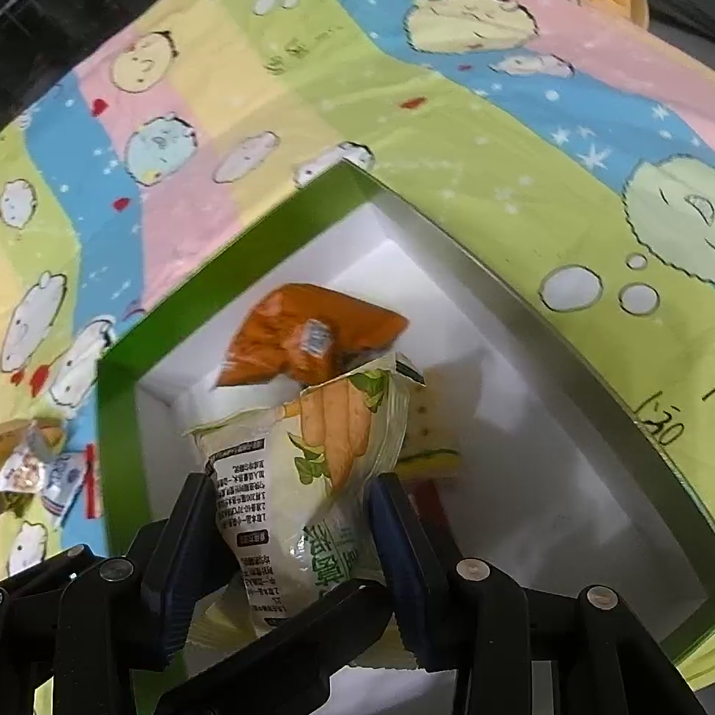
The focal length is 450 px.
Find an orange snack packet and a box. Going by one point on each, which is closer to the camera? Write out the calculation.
Orange snack packet: pixel (300, 331), depth ≈ 20.8 cm
Box: pixel (564, 496), depth ≈ 15.4 cm
Comparison: 15.4 < 20.8
Closer to the camera: box
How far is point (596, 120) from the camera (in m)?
0.243
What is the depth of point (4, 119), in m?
0.937
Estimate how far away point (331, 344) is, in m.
0.203
